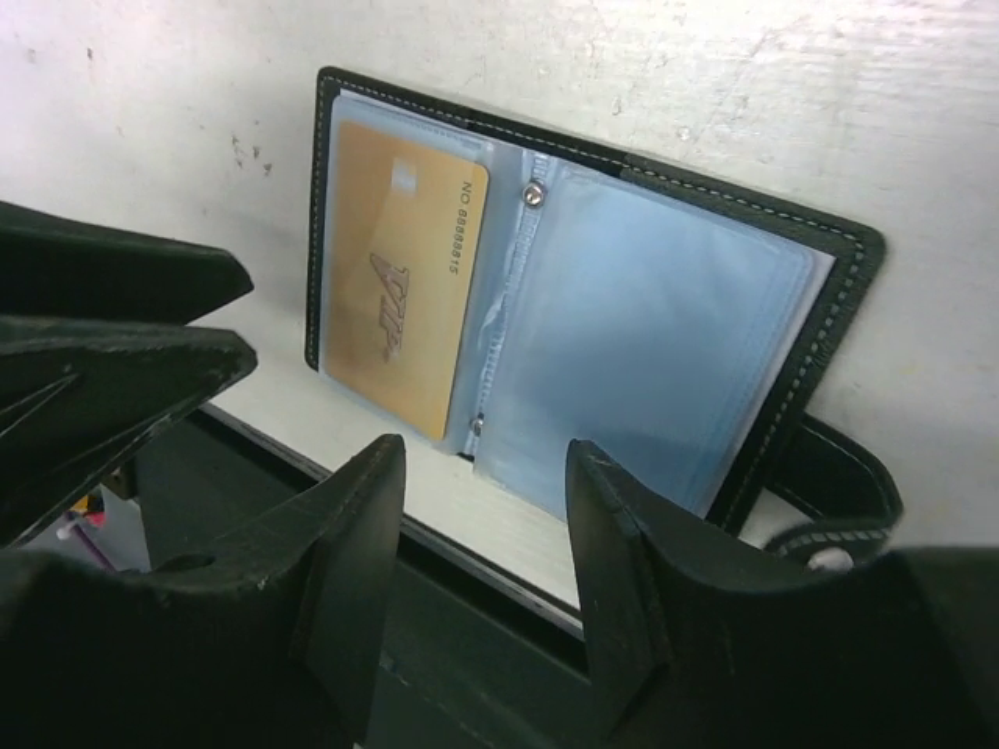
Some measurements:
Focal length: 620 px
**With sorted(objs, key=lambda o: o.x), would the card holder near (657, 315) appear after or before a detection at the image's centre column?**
after

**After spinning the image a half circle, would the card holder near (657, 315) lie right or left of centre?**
left

